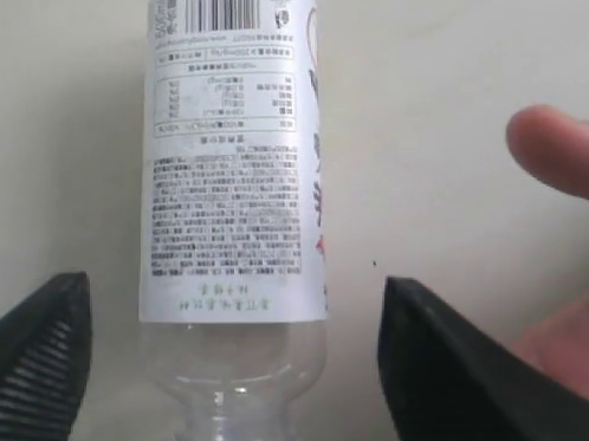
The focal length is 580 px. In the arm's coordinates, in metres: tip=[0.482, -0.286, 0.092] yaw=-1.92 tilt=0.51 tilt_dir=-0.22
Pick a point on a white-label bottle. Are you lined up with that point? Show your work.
White-label bottle: pixel (233, 292)
Where the gripper would land: (254, 296)
Gap right in the image ≈ -0.006 m
Gap up in the image ≈ 0.001 m
Image right, in the arm's axes = (cos(yaw), sin(yaw)) = (cos(-1.92), sin(-1.92)) = (-0.342, -0.940)
Image up, in the arm's axes = (-sin(yaw), cos(yaw)) = (0.940, -0.342)
Move = gap right × image right + gap up × image up = -0.006 × (-0.342, -0.940) + 0.001 × (0.940, -0.342) = (0.003, 0.005) m
New position = tip + move = (0.482, -0.286) + (0.003, 0.005) = (0.485, -0.281) m
Length of the move = √(0.003² + 0.005²) = 0.006 m
Lined up (within 0.02 m)? 0.006 < 0.02, so yes
